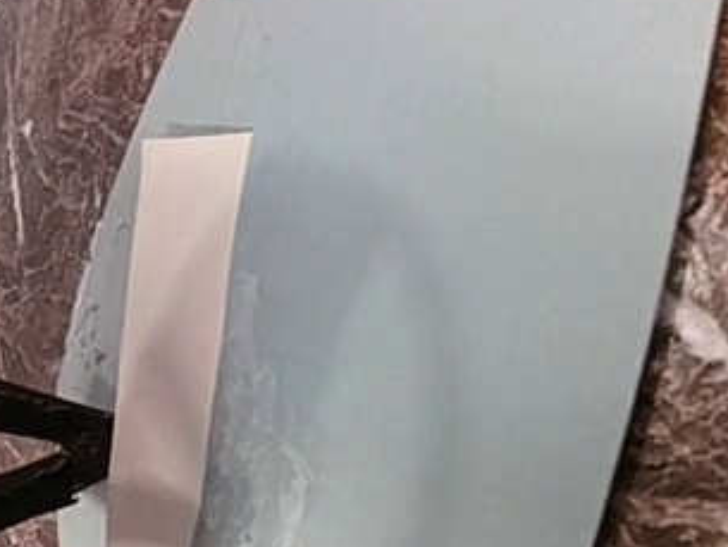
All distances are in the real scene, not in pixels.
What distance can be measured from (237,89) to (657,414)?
4.55 inches

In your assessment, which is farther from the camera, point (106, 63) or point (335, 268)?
point (106, 63)

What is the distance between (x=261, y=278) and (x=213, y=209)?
0.081 feet

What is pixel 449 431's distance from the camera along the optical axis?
0.122 meters

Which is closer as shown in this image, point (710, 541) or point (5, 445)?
point (710, 541)

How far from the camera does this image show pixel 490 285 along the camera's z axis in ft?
0.397

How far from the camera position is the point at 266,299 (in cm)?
15.7

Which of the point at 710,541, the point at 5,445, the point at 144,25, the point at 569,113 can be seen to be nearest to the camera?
the point at 710,541

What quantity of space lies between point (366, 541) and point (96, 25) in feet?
0.595

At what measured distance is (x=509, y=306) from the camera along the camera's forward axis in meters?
0.118

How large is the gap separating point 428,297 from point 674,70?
5.1 cm

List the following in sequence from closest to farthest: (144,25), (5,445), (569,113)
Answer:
1. (569,113)
2. (144,25)
3. (5,445)

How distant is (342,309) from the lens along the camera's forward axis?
0.142 metres

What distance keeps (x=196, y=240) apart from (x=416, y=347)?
0.224ft

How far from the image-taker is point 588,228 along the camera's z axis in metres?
0.111

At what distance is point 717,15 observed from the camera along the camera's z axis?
0.332ft

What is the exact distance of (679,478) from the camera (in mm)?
98

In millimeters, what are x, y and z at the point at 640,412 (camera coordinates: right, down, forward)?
(37, 18, 103)

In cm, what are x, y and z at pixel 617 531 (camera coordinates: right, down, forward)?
(3.4, 3.5, 10.3)

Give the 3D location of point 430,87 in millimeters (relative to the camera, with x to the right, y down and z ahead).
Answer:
(11, -32, 136)

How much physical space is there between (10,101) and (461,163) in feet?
0.722

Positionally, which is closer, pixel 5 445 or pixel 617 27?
pixel 617 27

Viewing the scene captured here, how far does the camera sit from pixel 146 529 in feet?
0.583
